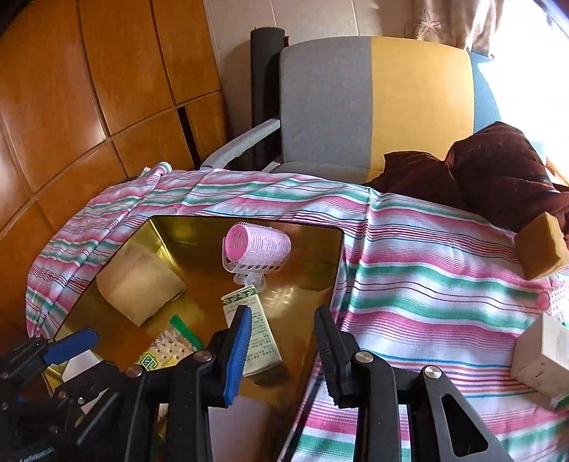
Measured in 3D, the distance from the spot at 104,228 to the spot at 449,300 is 607 mm.
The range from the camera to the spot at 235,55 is 1019 mm.
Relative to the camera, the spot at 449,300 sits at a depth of 189 mm.
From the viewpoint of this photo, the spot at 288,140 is 920 mm away.
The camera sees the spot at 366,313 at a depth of 193 mm.
